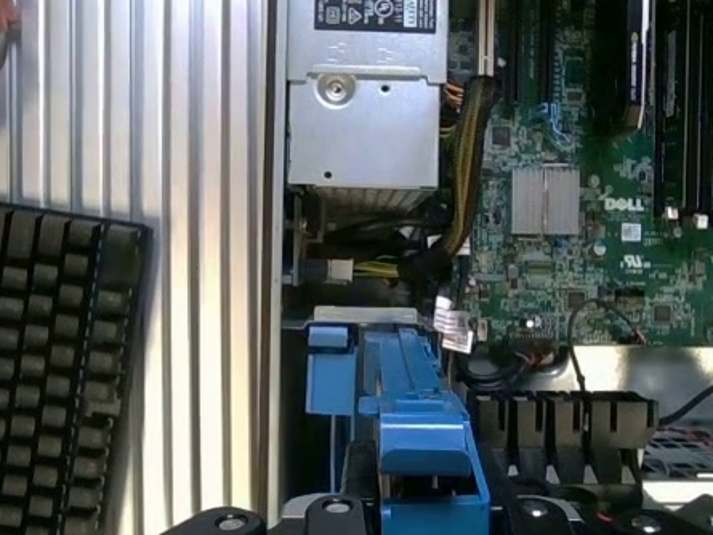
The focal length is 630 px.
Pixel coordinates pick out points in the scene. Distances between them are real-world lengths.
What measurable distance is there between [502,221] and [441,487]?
310 mm

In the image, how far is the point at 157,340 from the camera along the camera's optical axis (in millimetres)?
434

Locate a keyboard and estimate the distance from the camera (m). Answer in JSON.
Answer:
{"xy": [21, 409], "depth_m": 0.402}

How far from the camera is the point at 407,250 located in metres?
0.373

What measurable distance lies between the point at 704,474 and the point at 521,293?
0.482ft

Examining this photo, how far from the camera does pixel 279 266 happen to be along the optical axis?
0.258 metres

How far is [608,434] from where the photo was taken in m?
0.337

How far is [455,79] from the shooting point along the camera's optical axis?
0.405 meters

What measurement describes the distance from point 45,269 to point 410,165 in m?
0.258

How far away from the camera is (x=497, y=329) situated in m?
0.412

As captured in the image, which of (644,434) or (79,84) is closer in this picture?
(644,434)

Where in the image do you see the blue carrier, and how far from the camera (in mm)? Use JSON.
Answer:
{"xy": [430, 495], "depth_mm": 116}

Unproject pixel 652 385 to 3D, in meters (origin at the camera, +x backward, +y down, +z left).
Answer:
(-0.426, 0.081, -0.204)

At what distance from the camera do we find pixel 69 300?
15.59 inches

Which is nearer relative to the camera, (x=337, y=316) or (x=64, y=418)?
(x=337, y=316)

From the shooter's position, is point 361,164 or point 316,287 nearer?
point 361,164

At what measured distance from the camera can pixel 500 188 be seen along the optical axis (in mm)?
410

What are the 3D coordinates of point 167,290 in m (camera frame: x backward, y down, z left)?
(-0.434, 0.016, 0.129)

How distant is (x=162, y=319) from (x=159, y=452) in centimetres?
9.2
